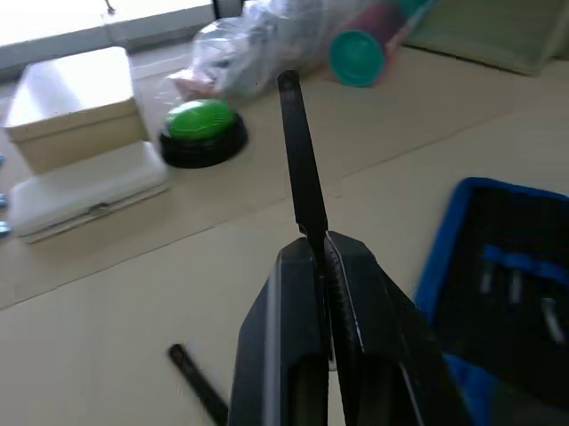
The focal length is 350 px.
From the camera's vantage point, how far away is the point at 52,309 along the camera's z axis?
220 millimetres

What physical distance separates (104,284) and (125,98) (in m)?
0.16

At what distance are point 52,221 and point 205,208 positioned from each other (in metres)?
0.12

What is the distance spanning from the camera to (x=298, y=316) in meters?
0.06

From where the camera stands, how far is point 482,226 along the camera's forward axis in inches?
8.72

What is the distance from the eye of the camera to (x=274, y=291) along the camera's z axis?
0.226 ft

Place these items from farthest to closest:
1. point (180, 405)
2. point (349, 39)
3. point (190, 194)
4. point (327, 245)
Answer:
point (349, 39) → point (190, 194) → point (180, 405) → point (327, 245)

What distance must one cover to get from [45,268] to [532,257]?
316mm

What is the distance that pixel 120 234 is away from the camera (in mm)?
265

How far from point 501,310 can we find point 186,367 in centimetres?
16.6

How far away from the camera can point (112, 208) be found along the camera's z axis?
280mm

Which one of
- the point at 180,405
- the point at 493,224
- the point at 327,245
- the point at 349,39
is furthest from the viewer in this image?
the point at 349,39

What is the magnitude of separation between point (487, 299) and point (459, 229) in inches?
2.04

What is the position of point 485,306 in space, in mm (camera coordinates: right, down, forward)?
(106, 49, 184)

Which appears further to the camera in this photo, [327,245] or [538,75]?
[538,75]

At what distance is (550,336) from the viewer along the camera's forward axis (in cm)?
16.9

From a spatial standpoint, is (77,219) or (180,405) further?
(77,219)

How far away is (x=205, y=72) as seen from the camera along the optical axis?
0.39 meters

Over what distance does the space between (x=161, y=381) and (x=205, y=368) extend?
0.02 meters

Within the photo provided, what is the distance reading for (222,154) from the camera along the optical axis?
0.32 metres

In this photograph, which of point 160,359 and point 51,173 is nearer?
point 160,359

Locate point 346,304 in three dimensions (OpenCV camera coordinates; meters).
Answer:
(0.012, 0.017, 0.065)

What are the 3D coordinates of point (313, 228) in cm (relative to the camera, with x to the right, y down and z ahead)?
(0.8, 0.4, 9.7)
